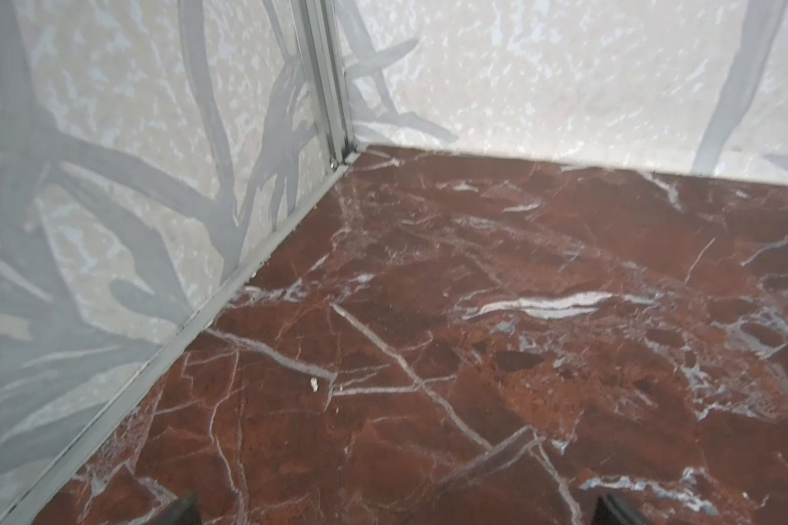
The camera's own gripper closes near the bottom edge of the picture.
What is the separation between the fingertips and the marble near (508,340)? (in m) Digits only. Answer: 0.169
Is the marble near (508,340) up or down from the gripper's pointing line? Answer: down
